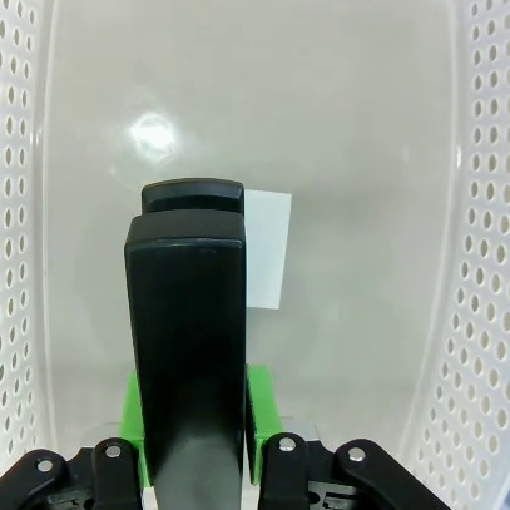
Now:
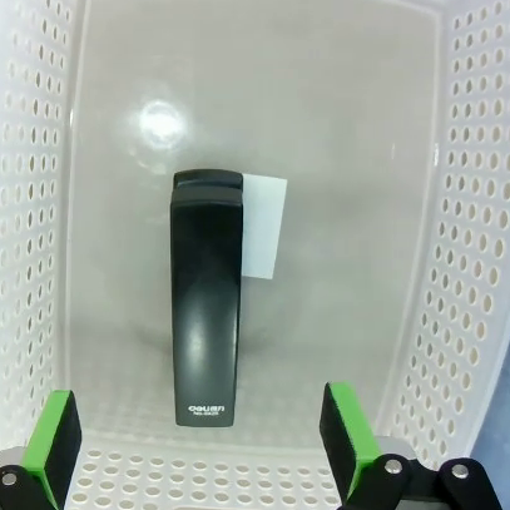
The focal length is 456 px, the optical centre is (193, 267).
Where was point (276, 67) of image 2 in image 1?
[273, 64]
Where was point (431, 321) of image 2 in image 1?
[459, 348]
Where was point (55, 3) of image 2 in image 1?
[15, 2]
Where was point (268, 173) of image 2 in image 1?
[270, 186]
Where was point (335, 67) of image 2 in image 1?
[341, 62]
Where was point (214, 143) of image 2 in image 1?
[205, 155]
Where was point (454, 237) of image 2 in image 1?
[483, 253]
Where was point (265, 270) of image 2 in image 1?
[269, 299]
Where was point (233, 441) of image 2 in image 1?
hidden
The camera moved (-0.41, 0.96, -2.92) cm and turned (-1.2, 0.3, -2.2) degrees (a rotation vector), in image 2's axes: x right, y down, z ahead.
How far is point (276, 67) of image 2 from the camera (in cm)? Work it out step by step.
Match in image 1: (273, 64)
Lens distortion: too large to triangulate
Depth by eye ≈ 20.2 cm
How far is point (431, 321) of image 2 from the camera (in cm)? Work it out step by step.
Match in image 1: (459, 348)
Lens distortion: too large to triangulate
Depth by eye ≈ 20.2 cm
